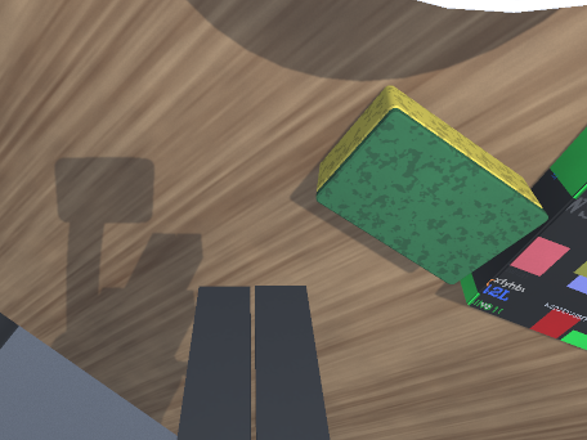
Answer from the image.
the sponge at (425,189) distance along gripper axis: 0.086 metres
fingers to the point at (370,302) forward along the gripper's pointing direction: 0.124 metres
gripper lateral delta to the sponge at (425,189): 0.077 metres right
the point at (582,173) separation from fingertips: 0.171 metres
lateral correction for the point at (370,302): right
